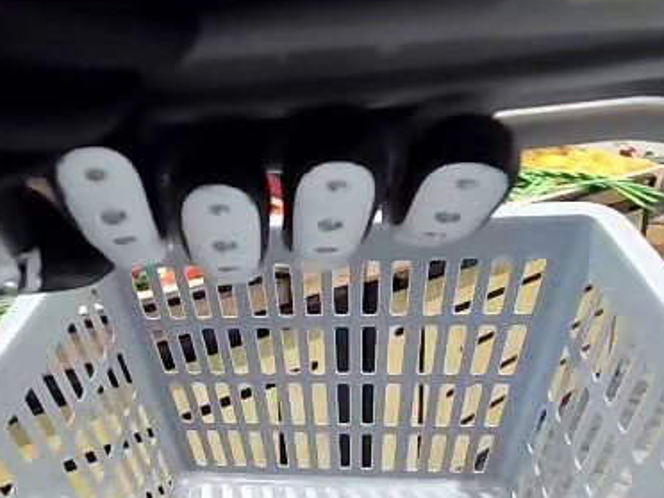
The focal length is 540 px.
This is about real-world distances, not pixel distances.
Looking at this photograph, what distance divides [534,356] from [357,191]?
0.264 m

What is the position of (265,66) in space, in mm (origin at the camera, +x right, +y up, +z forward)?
(-8, 23, 68)

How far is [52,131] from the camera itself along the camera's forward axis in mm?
59

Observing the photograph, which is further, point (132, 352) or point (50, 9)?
point (132, 352)

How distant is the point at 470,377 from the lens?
1.043 feet

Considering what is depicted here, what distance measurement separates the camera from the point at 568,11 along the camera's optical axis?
0.067 metres

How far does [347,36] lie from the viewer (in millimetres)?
67

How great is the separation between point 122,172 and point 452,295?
0.798ft

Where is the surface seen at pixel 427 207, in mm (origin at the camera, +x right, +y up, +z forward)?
(14, 6, 85)

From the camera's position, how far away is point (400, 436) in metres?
0.346

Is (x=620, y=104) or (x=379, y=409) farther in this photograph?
(x=379, y=409)

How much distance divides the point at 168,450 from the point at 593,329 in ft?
0.837

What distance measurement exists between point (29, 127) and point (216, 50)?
0.080 feet

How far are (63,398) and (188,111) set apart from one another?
0.197 m

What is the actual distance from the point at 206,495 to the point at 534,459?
0.206m

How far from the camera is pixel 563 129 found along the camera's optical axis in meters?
0.085

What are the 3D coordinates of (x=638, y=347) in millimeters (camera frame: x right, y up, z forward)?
(107, -36, 213)

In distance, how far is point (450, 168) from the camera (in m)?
0.078

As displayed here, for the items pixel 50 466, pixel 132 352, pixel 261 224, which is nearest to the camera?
pixel 261 224

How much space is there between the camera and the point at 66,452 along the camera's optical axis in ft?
0.712

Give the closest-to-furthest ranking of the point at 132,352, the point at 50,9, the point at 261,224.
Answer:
the point at 50,9
the point at 261,224
the point at 132,352

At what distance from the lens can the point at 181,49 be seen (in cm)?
6.3

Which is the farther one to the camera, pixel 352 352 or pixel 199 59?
pixel 352 352
